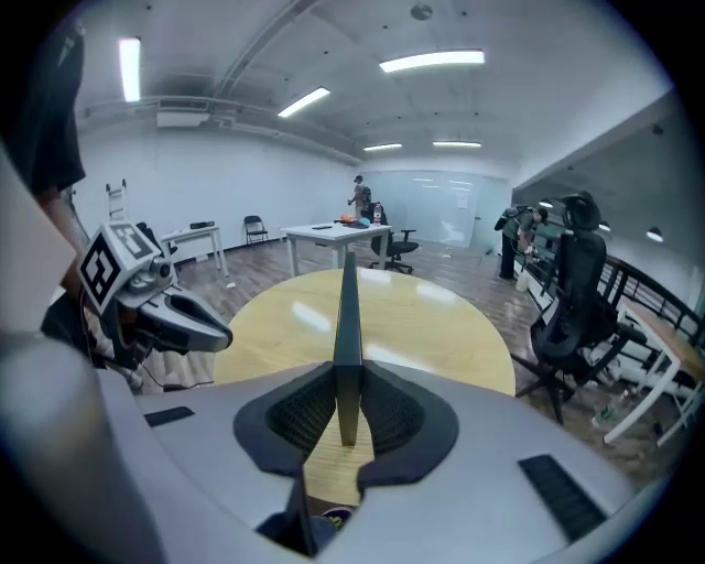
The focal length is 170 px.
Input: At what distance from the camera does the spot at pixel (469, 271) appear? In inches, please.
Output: 111.2
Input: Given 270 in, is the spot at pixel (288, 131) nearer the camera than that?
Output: Yes.
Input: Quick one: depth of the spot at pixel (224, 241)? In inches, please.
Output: 134.5
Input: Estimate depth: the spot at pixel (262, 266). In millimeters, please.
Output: 2713
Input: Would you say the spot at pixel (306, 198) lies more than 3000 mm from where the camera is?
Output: Yes.
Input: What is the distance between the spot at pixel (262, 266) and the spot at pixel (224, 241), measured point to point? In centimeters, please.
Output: 178.7
